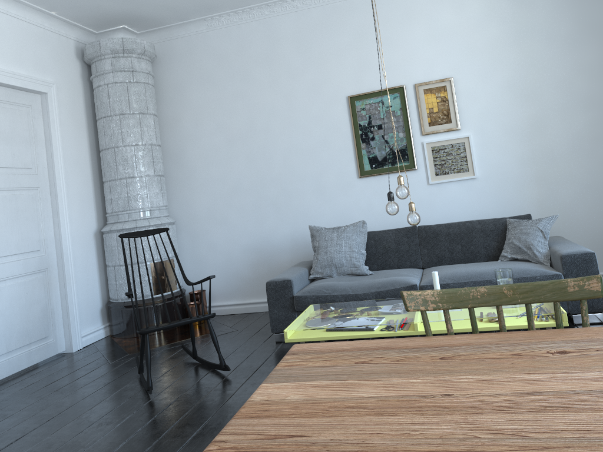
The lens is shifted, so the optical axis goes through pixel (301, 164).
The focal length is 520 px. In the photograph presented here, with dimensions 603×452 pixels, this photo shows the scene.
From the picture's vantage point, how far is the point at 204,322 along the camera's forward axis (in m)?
5.12

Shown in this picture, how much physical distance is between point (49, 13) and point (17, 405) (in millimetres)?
3327

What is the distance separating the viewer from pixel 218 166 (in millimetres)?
5453

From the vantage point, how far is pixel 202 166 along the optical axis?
550 centimetres

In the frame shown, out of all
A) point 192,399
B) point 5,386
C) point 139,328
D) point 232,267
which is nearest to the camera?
point 192,399

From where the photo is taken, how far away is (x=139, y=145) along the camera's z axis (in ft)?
16.8

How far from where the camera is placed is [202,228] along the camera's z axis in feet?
18.0

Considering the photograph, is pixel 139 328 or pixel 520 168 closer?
pixel 139 328

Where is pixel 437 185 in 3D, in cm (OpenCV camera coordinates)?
(128, 20, 487)

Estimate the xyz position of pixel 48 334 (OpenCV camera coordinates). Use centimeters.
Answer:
(-217, 146, 445)

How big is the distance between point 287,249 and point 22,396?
2556 mm

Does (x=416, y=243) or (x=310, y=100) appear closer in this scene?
(x=416, y=243)

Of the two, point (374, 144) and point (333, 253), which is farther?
point (374, 144)

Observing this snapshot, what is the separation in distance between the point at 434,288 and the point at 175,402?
166 cm

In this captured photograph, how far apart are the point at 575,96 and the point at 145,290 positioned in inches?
170

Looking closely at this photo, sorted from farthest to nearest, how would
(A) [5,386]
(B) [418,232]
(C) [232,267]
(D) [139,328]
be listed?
(C) [232,267]
(B) [418,232]
(A) [5,386]
(D) [139,328]

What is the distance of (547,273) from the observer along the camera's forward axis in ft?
11.6

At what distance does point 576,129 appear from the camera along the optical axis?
4.58m

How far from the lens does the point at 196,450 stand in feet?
7.86

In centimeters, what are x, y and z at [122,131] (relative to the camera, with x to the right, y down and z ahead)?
(-175, -32, 507)

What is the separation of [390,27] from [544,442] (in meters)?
4.67

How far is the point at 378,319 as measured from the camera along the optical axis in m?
10.3

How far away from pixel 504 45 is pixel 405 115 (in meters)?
1.09
